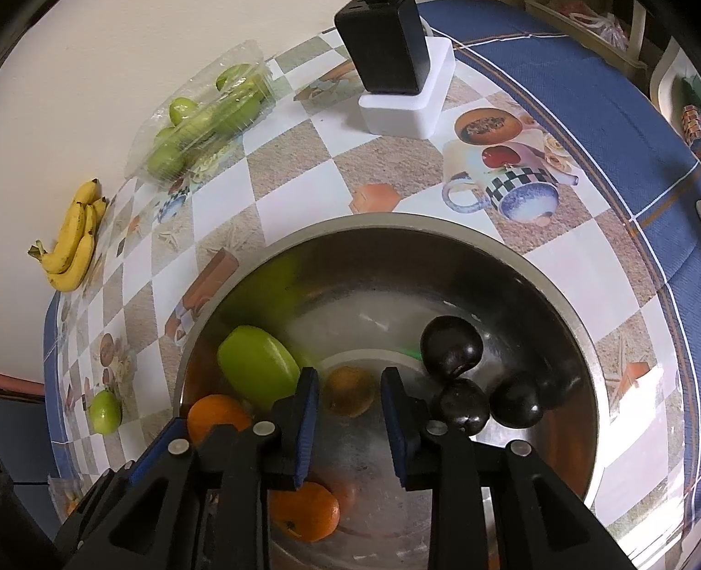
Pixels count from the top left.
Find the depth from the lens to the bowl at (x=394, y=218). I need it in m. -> 0.126 m
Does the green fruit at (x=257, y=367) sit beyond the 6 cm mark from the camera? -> yes
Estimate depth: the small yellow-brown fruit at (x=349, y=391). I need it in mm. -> 117 mm
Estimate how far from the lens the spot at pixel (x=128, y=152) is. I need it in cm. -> 30.7 cm
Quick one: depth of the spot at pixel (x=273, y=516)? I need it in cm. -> 10.8 cm
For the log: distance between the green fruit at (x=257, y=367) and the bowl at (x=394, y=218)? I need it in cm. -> 9.8 cm
